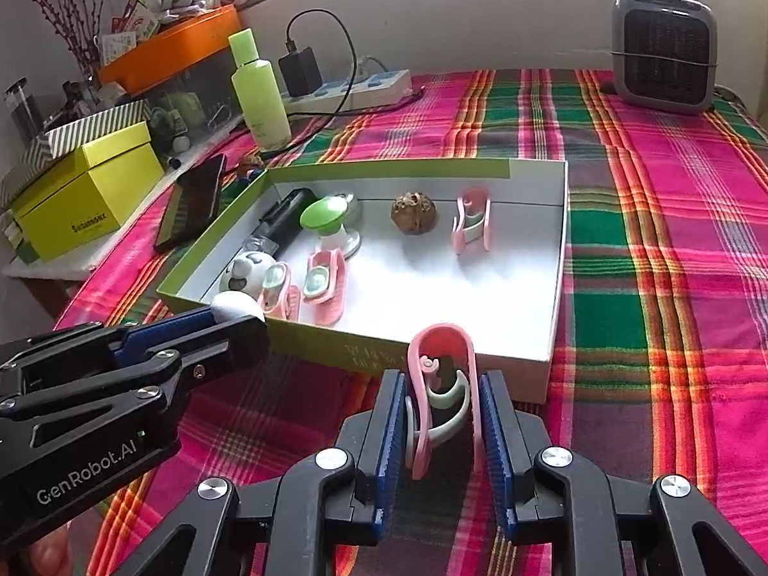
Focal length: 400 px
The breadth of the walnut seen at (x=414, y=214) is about 0.03 m.
